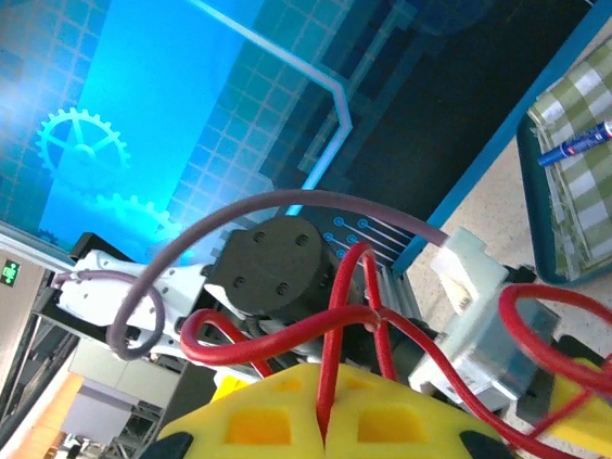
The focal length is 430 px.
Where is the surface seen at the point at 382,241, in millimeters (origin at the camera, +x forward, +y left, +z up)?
(775, -140, -22)

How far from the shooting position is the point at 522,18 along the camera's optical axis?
0.61 m

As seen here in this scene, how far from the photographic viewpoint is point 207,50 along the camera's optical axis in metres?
0.64

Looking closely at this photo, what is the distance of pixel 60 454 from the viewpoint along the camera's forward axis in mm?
5466

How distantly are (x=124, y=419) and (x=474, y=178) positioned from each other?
6305 millimetres

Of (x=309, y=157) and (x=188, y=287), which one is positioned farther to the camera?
(x=309, y=157)

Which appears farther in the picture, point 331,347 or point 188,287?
point 188,287

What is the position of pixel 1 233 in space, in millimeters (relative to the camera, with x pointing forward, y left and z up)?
(773, 547, -8)

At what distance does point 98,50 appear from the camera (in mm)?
644

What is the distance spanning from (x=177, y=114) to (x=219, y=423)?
68.1 cm

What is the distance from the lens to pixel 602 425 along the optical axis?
0.20 meters

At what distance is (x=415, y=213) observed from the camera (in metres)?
0.75

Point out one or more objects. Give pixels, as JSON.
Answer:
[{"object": "red wire", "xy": [344, 289]}, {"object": "red cable", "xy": [220, 348]}]

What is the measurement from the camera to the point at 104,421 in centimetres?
567.5

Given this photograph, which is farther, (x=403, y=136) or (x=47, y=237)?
(x=47, y=237)

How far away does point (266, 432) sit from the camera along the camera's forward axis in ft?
0.24

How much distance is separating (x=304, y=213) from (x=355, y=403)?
0.68 meters

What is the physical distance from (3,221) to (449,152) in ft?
2.66
